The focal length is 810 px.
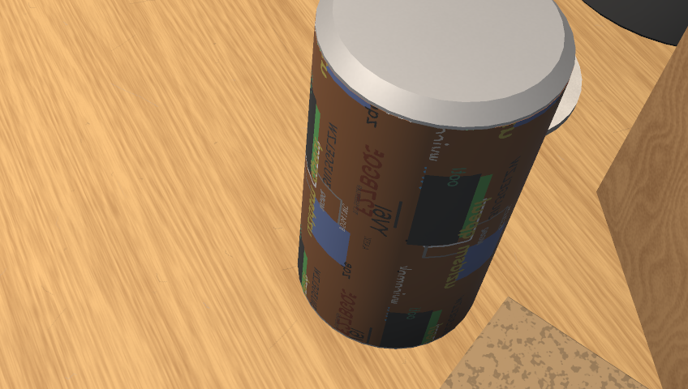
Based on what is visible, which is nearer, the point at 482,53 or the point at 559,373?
the point at 482,53

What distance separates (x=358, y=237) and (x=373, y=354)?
0.065 m

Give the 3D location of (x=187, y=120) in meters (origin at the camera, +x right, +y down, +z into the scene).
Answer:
(-0.065, -0.031, 0.334)

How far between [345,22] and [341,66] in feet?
0.043

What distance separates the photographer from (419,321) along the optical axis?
261 mm

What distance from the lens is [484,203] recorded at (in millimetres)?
213

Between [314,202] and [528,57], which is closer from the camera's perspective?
[528,57]

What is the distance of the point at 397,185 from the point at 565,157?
0.514 feet

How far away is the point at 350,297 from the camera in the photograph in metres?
0.256

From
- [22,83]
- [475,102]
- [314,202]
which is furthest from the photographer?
[22,83]

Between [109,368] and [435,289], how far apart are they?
111mm

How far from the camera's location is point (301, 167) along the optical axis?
0.325 meters

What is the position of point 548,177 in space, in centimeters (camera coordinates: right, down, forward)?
(8.4, -0.7, 33.2)

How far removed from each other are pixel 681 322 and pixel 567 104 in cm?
11.9

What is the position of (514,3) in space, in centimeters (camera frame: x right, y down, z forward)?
(4.3, -4.9, 20.6)

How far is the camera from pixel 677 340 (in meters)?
0.269

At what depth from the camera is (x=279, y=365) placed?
27.3cm

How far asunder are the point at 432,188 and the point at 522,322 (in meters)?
0.084

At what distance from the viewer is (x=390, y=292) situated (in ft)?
0.806

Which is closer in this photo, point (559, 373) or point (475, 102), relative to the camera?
point (475, 102)

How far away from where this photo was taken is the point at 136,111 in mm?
335

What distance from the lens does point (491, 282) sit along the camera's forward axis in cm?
30.0

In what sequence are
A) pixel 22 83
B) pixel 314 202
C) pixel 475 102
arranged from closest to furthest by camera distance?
1. pixel 475 102
2. pixel 314 202
3. pixel 22 83
